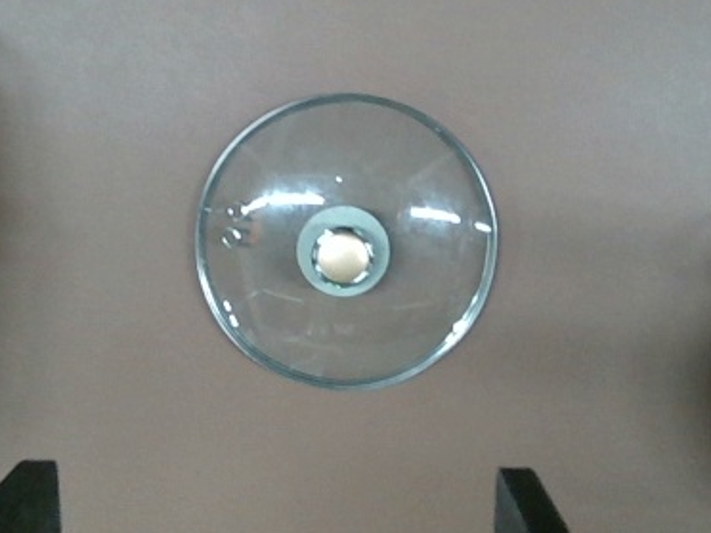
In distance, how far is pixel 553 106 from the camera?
58.4cm

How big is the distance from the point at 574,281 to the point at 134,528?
425 mm

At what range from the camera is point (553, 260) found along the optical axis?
605 mm

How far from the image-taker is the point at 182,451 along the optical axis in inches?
24.69

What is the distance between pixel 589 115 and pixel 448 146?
11.4 cm

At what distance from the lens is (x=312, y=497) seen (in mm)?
637

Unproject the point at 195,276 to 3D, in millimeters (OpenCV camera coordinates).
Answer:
(-131, 7, 601)

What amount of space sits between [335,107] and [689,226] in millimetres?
299

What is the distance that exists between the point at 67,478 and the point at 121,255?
0.200 metres

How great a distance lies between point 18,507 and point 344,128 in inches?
18.89

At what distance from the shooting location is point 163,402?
0.619 metres

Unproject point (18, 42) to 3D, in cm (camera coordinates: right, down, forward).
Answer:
(-26.7, -17.7, 56.4)

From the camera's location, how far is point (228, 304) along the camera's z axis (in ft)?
1.984

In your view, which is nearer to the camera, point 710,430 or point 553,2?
point 553,2

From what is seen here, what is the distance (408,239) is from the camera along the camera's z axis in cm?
59.9

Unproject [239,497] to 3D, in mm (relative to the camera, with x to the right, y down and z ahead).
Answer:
(-99, 196, 635)

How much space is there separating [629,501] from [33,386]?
1.676 feet

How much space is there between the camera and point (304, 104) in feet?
1.894

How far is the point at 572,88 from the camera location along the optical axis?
1.908 feet

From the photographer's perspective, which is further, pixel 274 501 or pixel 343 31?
pixel 274 501

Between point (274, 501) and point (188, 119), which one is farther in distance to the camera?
point (274, 501)
